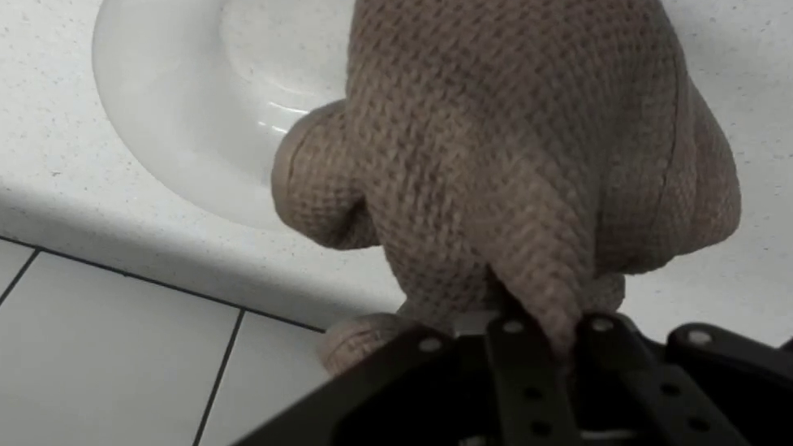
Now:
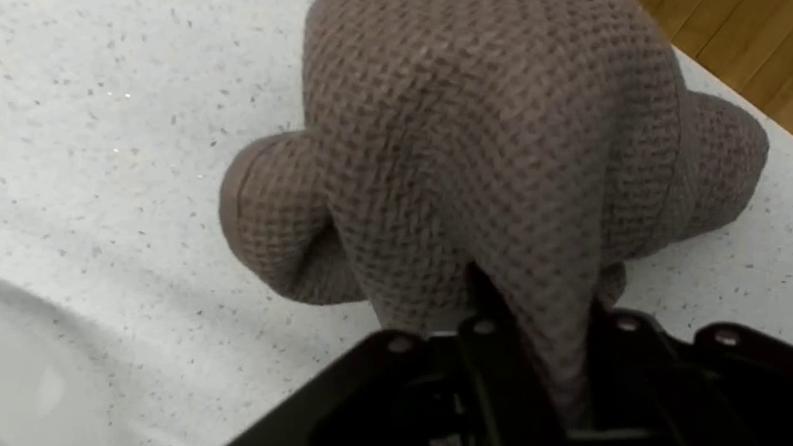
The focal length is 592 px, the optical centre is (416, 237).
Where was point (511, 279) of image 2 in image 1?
moved
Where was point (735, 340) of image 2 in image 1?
on the gripper
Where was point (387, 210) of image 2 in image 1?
moved
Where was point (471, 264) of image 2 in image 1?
moved
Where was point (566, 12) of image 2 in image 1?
moved
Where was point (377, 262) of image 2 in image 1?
moved
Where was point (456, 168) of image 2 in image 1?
moved
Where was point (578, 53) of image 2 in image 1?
moved
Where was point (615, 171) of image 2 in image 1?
moved
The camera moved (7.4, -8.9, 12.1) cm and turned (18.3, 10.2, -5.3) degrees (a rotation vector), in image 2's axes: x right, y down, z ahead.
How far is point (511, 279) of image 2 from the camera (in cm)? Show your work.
Same point in image 1: it moved, so can't triangulate
Depth by eye: about 13.0 cm
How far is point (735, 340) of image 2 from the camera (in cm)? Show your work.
Same point in image 1: it moves with the camera, so can't triangulate
Depth by eye: about 12.0 cm
